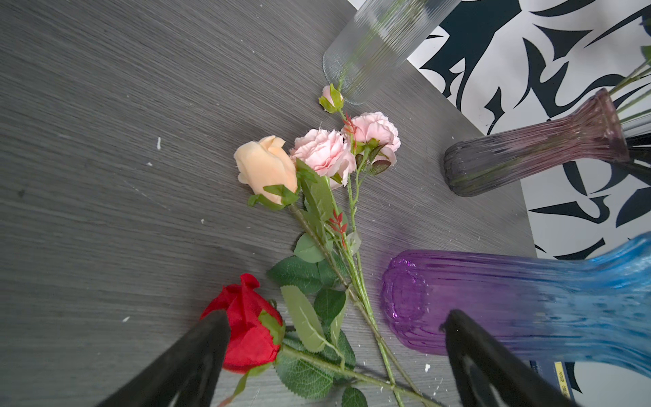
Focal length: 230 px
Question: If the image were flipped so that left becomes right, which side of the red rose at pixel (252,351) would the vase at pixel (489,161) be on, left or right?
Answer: left

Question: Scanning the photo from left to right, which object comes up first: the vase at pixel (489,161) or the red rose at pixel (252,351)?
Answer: the red rose

